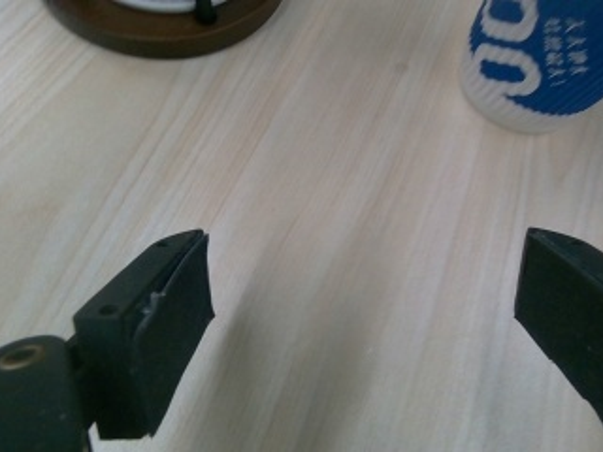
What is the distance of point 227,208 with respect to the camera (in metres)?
0.146

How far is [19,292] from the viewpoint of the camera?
13.0 centimetres

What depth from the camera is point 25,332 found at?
0.126m

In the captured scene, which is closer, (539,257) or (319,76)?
(539,257)

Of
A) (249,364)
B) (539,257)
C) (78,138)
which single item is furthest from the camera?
(78,138)

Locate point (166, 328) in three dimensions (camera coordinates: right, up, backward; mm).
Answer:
(-24, -18, -74)

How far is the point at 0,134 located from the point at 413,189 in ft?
0.492

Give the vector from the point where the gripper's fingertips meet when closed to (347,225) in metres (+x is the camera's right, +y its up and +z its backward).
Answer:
(0.001, 0.008, -0.035)

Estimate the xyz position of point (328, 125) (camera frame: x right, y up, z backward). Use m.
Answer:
(0.011, 0.040, -0.164)

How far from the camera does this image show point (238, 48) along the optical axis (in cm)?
17.4

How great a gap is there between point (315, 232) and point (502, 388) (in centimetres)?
8.2

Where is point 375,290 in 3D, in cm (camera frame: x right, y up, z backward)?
(2.6, -2.2, -14.0)

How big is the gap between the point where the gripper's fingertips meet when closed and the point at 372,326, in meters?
0.035

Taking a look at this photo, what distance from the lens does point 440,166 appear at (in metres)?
0.161

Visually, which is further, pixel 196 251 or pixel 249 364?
pixel 249 364

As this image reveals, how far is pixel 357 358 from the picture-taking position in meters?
0.131

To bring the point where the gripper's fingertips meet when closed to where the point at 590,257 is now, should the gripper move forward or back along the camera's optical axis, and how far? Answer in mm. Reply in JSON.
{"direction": "back", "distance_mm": 45}

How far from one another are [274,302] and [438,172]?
82mm

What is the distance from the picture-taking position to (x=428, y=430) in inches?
4.91

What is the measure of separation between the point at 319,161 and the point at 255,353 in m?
0.074

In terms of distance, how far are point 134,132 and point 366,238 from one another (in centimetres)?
9.4

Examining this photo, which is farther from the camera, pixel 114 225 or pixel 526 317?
pixel 114 225

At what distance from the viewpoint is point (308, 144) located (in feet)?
0.523

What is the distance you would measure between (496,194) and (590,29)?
63 mm

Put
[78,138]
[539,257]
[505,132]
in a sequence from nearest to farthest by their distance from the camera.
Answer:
[539,257] → [78,138] → [505,132]

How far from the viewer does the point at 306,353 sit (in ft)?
0.428

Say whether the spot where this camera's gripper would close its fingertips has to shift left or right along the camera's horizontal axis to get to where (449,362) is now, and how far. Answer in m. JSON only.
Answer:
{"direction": "right", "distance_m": 0.033}
